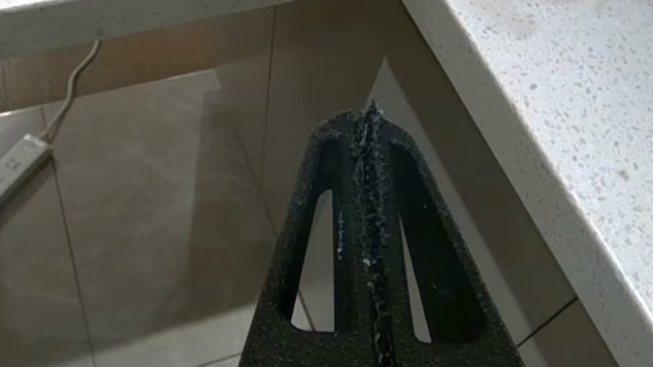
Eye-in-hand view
- The spot at (62, 345) vs the spot at (145, 92), which is nearer the lens?
- The spot at (62, 345).
- Is distance camera to the spot at (123, 272) smaller than 200 cm? Answer yes or no.
- Yes.
- What's the range from the camera to the spot at (150, 322)?
- 111.7 cm.
- Estimate the distance from the camera to the spot at (230, 242).
- 121.1 cm.
- distance camera the spot at (251, 142)
- 122.7 cm.
- camera to the spot at (251, 130) distance pls
- 119.1 cm.
- Judging from the image, how far is the spot at (123, 272) from the spot at (251, 130)?
- 33.8 cm.
